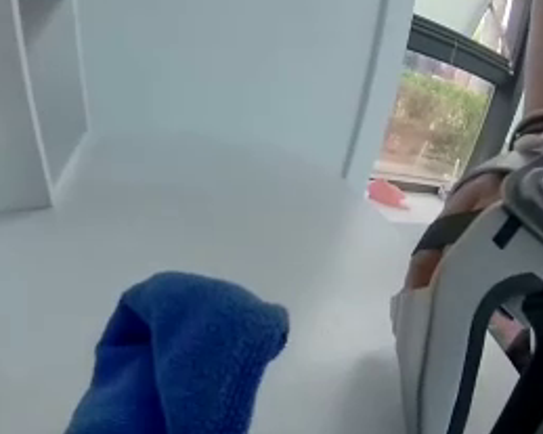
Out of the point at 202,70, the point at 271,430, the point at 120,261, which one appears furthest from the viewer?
the point at 202,70

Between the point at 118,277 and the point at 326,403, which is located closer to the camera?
the point at 326,403

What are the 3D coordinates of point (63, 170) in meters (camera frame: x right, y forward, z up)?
(-0.246, 0.344, 0.071)

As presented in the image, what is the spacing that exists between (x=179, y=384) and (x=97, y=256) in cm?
18.2

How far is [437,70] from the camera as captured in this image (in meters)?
1.94

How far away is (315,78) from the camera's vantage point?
3.050ft

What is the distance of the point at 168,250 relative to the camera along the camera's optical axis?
0.24m

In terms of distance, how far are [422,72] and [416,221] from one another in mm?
1085

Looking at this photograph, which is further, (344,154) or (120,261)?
(344,154)

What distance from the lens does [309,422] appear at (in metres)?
0.14

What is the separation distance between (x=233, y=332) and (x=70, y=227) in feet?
0.78

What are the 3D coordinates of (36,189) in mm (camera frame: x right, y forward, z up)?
(-228, 268, 41)

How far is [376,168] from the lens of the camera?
1.61 m

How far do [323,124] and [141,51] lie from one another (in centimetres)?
54.6

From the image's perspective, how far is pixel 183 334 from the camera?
0.09 meters

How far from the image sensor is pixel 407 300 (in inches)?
5.44

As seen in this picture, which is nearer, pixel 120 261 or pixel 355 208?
pixel 120 261

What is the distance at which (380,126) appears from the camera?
3.523 feet

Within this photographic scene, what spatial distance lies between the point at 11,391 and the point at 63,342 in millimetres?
41

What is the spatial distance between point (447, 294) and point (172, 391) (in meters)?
0.11

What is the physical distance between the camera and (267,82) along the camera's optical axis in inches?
34.81

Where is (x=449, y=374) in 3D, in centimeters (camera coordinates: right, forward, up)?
(7.0, 10.8, -5.3)

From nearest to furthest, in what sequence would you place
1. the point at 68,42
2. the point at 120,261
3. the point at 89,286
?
the point at 89,286 → the point at 120,261 → the point at 68,42
